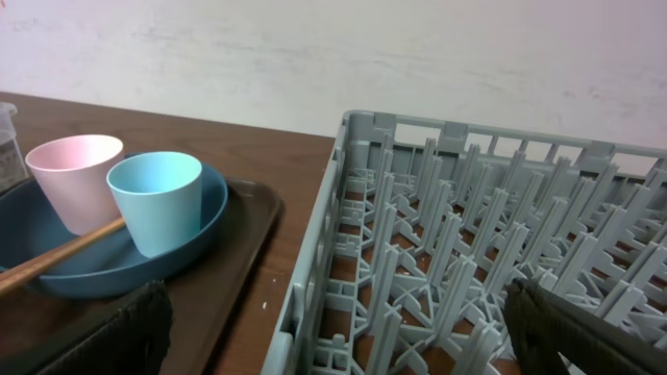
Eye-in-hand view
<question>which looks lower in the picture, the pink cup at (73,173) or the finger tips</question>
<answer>In the picture, the finger tips appear lower than the pink cup at (73,173).</answer>
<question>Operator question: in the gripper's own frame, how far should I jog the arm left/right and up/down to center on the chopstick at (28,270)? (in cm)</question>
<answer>Aligning the claw with the chopstick at (28,270) in the gripper frame takes 20.7 cm left and 7.6 cm down.</answer>
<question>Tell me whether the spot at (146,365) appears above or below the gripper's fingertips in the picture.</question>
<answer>In the picture, the spot at (146,365) is below the gripper's fingertips.</answer>
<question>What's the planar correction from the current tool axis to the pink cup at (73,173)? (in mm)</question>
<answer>The in-plane displacement from the gripper axis to the pink cup at (73,173) amounts to 221 mm left and 38 mm down.</answer>
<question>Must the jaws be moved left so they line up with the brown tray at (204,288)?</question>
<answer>yes</answer>
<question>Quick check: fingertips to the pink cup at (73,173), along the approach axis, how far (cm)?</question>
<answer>Approx. 19.2 cm.</answer>
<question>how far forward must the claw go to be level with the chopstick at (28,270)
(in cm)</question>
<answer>Around 11.1 cm to go.</answer>
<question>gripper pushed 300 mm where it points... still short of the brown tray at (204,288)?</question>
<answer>no</answer>
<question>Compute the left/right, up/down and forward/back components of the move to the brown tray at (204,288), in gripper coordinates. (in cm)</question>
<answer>It's 11.4 cm left, 13.8 cm down and 16.5 cm forward in the gripper's frame.</answer>
